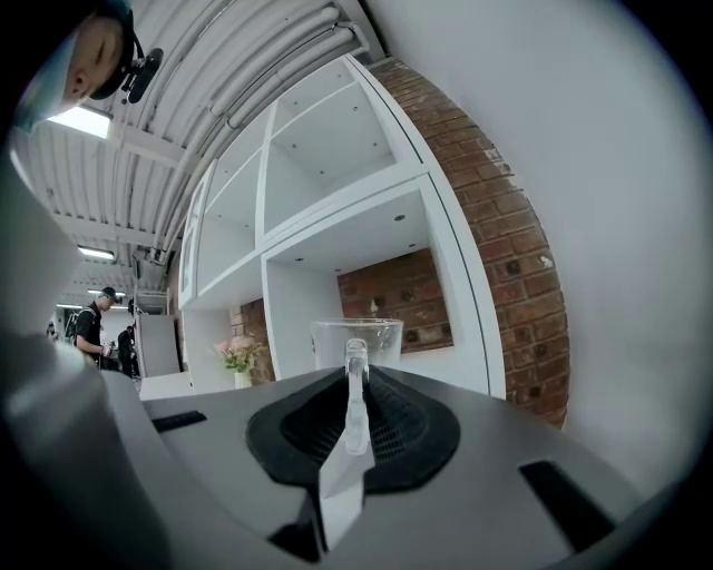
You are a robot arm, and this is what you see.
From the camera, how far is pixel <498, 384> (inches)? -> 4.6 inches.
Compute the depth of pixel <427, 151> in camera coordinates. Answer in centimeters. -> 16.6 centimeters.
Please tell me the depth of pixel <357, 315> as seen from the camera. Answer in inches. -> 20.8 inches.
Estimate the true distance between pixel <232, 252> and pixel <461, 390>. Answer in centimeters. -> 79.4 centimeters.
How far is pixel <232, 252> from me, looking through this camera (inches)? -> 23.4 inches.
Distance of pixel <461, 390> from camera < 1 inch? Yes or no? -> No.
